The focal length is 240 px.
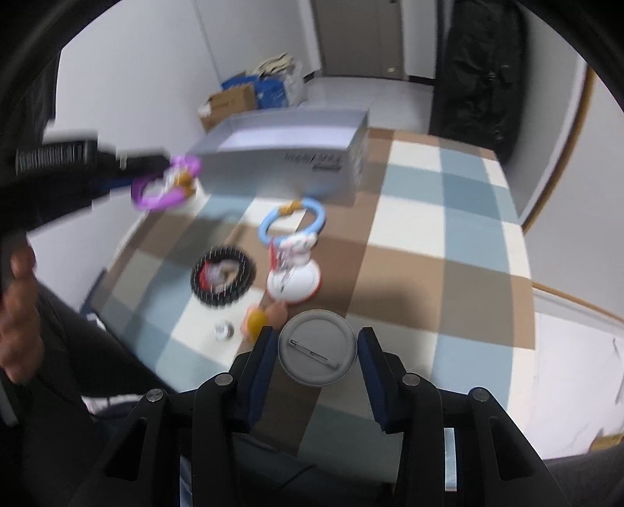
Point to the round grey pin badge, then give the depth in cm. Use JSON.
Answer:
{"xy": [317, 347], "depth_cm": 11.1}

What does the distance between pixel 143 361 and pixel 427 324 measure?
221 millimetres

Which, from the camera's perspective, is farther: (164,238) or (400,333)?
(164,238)

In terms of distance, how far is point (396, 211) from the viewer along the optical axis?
0.20 m

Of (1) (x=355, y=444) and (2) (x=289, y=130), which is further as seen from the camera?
(2) (x=289, y=130)

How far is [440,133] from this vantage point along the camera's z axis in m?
0.43

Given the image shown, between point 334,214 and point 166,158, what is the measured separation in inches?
5.80

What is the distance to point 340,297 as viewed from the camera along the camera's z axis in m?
0.17

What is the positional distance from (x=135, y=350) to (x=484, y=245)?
12.40 inches

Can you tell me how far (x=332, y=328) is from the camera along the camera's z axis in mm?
116

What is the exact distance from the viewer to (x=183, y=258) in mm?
207

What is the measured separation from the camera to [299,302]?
16.5 centimetres

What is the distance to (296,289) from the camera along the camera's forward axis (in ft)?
0.56

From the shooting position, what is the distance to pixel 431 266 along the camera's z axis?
0.17 metres

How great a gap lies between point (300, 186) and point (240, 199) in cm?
7.6

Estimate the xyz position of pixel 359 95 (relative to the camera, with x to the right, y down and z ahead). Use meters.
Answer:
(0.310, -1.336, 1.456)

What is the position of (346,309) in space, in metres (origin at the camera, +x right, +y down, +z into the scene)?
(0.019, 0.025, 0.159)

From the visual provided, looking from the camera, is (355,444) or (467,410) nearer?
(467,410)
